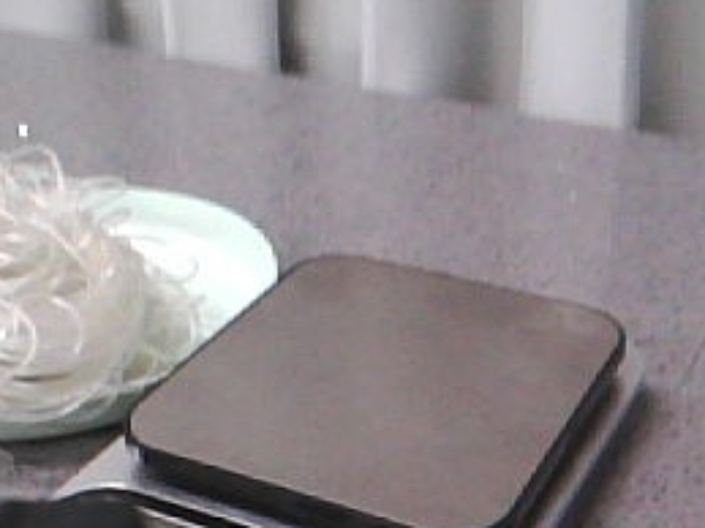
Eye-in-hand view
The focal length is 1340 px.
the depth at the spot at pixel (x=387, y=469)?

42.1 cm

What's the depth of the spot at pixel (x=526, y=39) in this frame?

79.3 cm

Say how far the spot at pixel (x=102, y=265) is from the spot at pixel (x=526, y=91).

37.2 cm

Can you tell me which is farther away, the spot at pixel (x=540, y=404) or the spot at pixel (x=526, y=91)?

the spot at pixel (x=526, y=91)

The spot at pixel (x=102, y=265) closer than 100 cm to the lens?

yes

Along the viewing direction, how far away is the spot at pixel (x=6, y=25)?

93.2 cm

